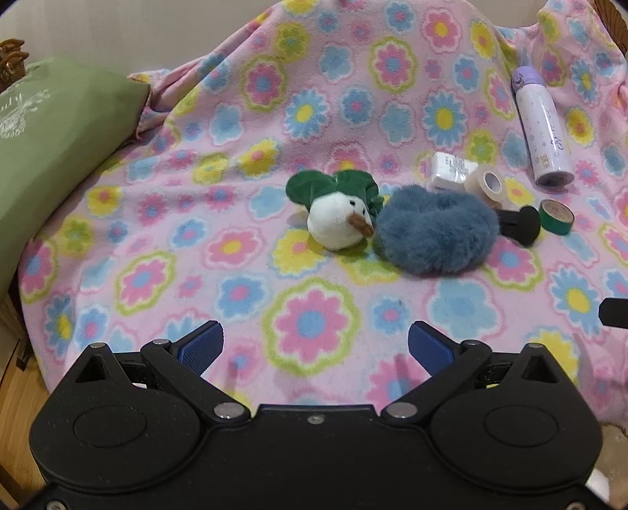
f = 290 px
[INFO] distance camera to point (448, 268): 212 millimeters
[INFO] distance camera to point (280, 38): 308 millimeters
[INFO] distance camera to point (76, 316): 223 millimeters
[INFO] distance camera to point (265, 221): 310 millimeters
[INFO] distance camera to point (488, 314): 184 millimeters
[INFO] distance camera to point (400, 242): 218 millimeters
